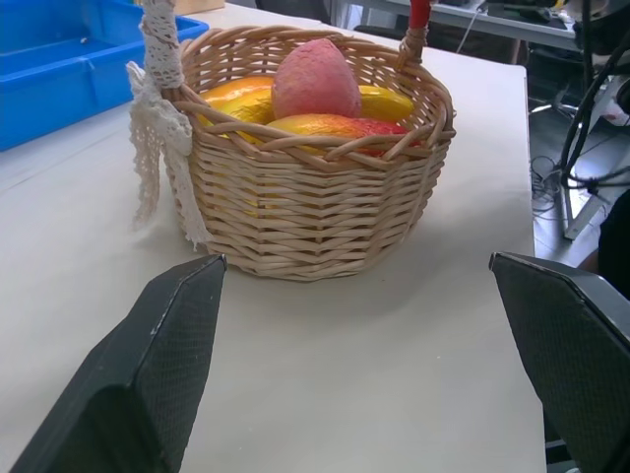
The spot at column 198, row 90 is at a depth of 0.277 metres.
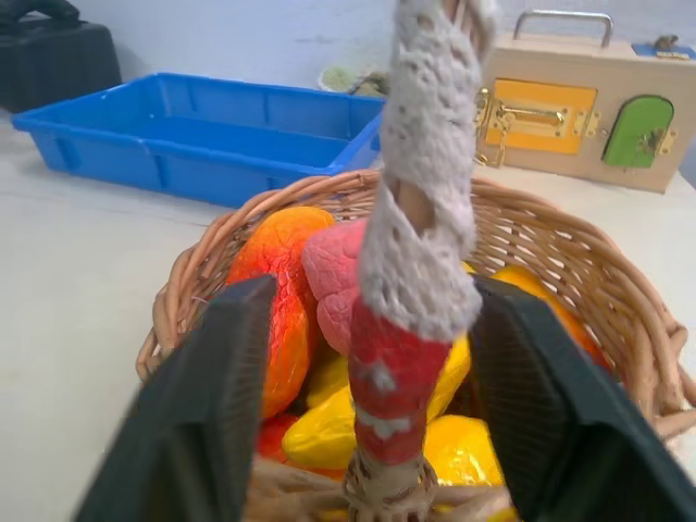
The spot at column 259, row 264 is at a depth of 0.199 metres.
